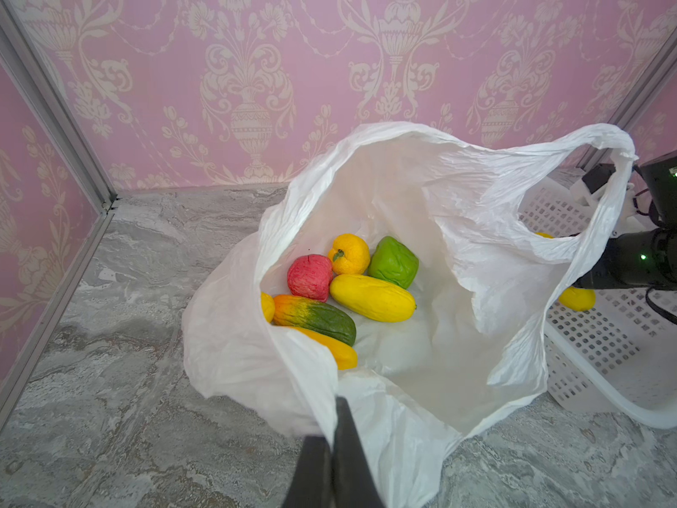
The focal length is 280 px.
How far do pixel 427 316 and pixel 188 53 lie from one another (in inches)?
21.95

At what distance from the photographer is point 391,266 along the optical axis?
42.2 centimetres

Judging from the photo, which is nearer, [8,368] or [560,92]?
[8,368]

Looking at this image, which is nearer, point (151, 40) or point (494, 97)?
point (151, 40)

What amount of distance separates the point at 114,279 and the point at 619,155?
614 mm

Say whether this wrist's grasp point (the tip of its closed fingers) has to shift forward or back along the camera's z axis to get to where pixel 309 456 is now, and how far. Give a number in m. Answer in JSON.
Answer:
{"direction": "back", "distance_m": 0.026}

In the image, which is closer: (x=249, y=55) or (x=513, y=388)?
(x=513, y=388)

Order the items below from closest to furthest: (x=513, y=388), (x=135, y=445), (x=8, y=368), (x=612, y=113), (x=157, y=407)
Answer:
(x=513, y=388) < (x=135, y=445) < (x=157, y=407) < (x=8, y=368) < (x=612, y=113)

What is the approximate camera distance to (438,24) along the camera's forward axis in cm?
50.7

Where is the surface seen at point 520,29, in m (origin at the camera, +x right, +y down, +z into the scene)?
(0.344, -0.397, 0.538)

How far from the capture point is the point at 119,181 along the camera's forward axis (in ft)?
1.958

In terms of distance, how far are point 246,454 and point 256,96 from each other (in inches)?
21.03

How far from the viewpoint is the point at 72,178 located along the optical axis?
1.732 feet

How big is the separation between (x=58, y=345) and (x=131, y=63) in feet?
1.384

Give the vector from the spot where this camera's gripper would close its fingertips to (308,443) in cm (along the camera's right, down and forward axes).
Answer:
(-0.5, -0.4, -2.1)

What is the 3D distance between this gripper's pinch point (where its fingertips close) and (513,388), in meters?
0.210

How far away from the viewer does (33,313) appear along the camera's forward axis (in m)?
0.430

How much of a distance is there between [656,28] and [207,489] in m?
1.056

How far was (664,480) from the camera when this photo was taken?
322mm

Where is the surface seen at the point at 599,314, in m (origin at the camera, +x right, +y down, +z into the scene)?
(0.412, 0.089, 0.458)

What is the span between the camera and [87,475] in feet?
0.942

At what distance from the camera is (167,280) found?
0.448m

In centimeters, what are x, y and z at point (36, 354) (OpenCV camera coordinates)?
(-38.8, 12.0, 35.9)

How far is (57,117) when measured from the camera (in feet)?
1.547

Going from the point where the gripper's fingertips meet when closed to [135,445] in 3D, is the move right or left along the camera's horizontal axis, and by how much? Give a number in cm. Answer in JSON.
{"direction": "left", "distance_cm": 21.7}

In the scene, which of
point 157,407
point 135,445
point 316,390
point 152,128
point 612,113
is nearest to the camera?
point 316,390

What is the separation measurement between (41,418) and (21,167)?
35.2 cm
